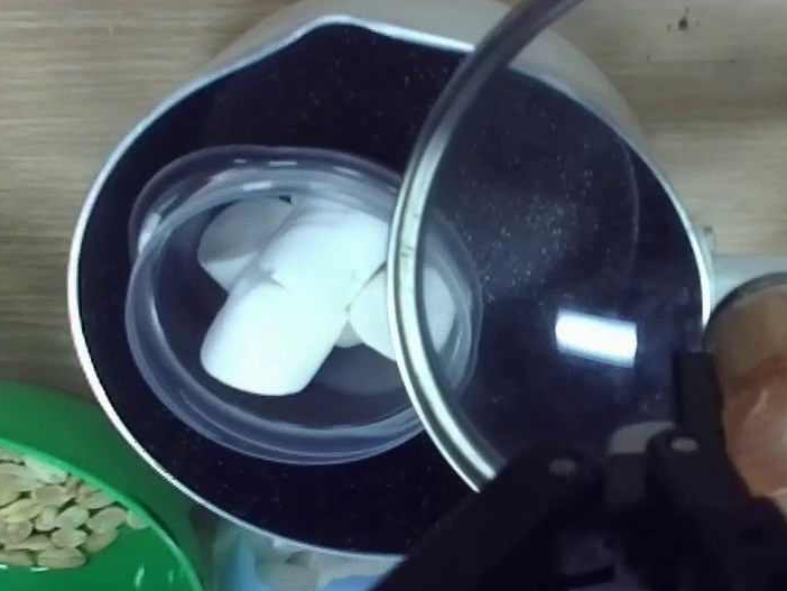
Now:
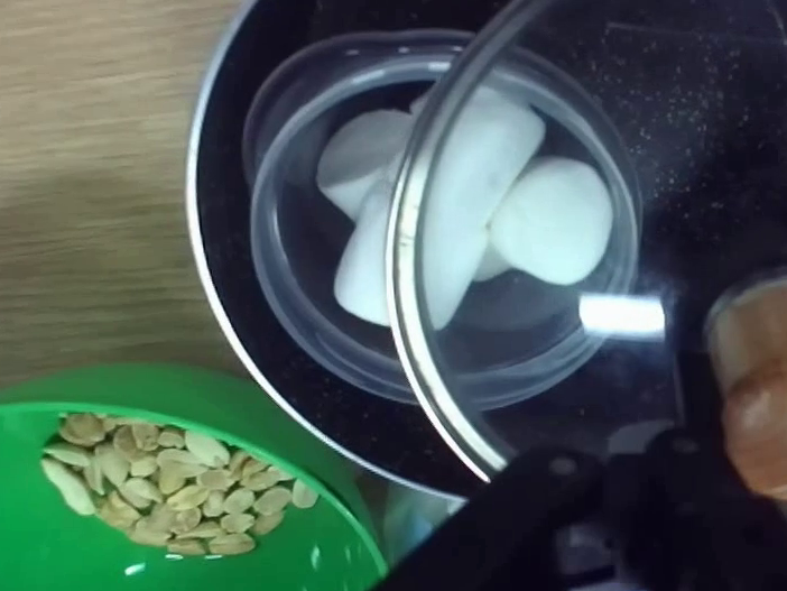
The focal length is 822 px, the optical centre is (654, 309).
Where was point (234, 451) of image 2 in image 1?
[71, 474]
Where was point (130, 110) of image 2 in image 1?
[5, 150]
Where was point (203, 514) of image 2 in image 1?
[34, 527]
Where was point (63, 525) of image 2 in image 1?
out of view
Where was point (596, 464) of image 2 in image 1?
on the gripper
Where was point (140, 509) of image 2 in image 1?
out of view
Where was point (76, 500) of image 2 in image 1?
out of view
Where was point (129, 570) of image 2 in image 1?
out of view
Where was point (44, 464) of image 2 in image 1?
out of view
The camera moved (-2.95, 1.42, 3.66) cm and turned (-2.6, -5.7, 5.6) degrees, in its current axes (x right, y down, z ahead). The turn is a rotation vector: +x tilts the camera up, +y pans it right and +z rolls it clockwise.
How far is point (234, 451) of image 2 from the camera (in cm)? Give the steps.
Same point in image 1: (71, 474)
Lens distortion: small
Corrected for the turn = (71, 474) rotated by (2.6, 5.7, -5.6) degrees = (206, 475)
Shift in x = 206 − 234 = -28 px
Pixels from centre = 206 − 654 = -448 px
Depth = (focal length × move right − pixels from centre × move ahead) / shift = (822 × (-2.95) − (-448) × 3.66) / (-28) = (-2424.9 − (-1639.68)) / (-28) = -785.22 / (-28) = 28.0 cm
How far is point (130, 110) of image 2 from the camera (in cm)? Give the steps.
Same point in image 1: (5, 150)
Lens distortion: small
Corrected for the turn = (5, 150) rotated by (2.6, 5.7, -5.6) degrees = (111, 180)
Shift in y = 180 − 110 = 70 px
Pixels from centre = 180 − 309 = -129 px
Depth = (focal length × move down − pixels from centre × move ahead) / shift = (822 × 1.42 − (-129) × 3.66) / 70 = (1167.24 − (-472.14)) / 70 = 1639.38 / 70 = 23.4 cm
